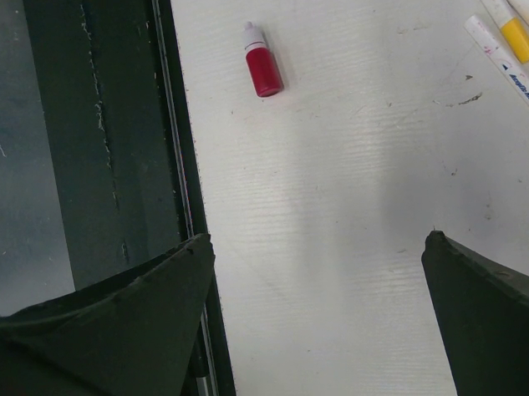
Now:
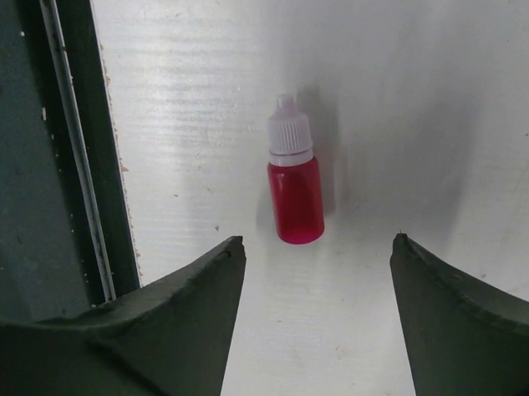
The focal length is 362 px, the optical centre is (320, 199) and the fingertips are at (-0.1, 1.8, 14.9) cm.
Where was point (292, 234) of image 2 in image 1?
[264, 91]
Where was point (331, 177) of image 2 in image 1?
[282, 65]
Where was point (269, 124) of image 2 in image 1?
[242, 36]
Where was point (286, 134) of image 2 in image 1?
[248, 37]
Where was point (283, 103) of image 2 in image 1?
[248, 27]
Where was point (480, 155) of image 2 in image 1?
[354, 29]
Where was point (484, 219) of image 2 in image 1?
[373, 65]
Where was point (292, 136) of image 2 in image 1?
[251, 36]
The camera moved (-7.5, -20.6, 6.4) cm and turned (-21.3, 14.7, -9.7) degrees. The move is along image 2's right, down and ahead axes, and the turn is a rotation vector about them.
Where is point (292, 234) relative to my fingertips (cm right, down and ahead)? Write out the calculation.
Same point in image 1: (264, 91)
Lens distortion: small
Corrected for the turn = (264, 91) rotated by (21.3, -14.7, 9.7) degrees = (176, -122)
Disparity in y = -122 − 234 = -356 px
Pixels from centre = -122 − 199 = -321 px
Depth = (focal length × move down − pixels from centre × move ahead) / disparity = (362 × (-20.6) − (-321) × 6.4) / (-356) = (-7457.2 − (-2054.4)) / (-356) = -5402.8 / (-356) = 15.2 cm
Right of the camera = (x − centre x) × depth / focal length = (292 − 320) × 15.2 / 362 = -1.2 cm
Down from the camera = (y − centre y) × depth / focal length = (234 − 199) × 15.2 / 362 = 1.5 cm
Offset = (right, down, depth) − fingertips = (-1.2, 1.5, 15.2) − (-0.1, 1.8, 14.9) = (-1.1, -0.3, 0.3) cm
Between the fingers? yes
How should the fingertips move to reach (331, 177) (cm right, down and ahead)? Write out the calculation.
Same point in image 1: (282, 65)
Lens distortion: small
Corrected for the turn = (282, 65) rotated by (21.3, -14.7, 9.7) degrees = (204, -155)
Disparity in y = -155 − 177 = -332 px
Pixels from centre = -155 − 199 = -354 px
Depth = (focal length × move down − pixels from centre × move ahead) / disparity = (362 × (-20.6) − (-354) × 6.4) / (-332) = (-7457.2 − (-2265.6)) / (-332) = -5191.6 / (-332) = 15.6 cm
Right of the camera = (x − centre x) × depth / focal length = (331 − 320) × 15.6 / 362 = 0.5 cm
Down from the camera = (y − centre y) × depth / focal length = (177 − 199) × 15.6 / 362 = -0.9 cm
Offset = (right, down, depth) − fingertips = (0.5, -0.9, 15.6) − (-0.1, 1.8, 14.9) = (0.6, -2.7, 0.7) cm
Between the fingers? no
